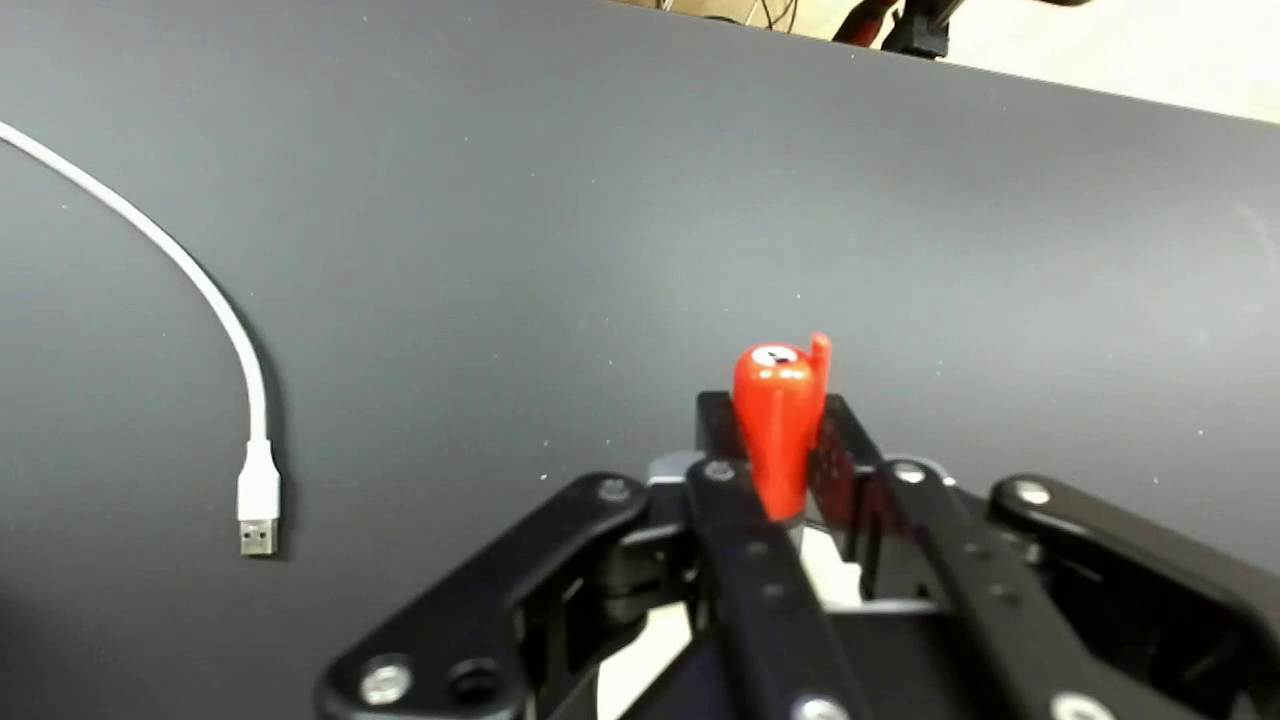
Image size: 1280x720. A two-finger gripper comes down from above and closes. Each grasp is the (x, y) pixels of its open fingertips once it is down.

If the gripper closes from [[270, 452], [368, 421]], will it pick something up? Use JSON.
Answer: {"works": false, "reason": "finger_hits_object"}

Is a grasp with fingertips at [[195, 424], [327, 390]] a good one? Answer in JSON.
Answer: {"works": true}

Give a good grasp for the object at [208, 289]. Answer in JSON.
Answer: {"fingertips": [[220, 406], [300, 385]]}

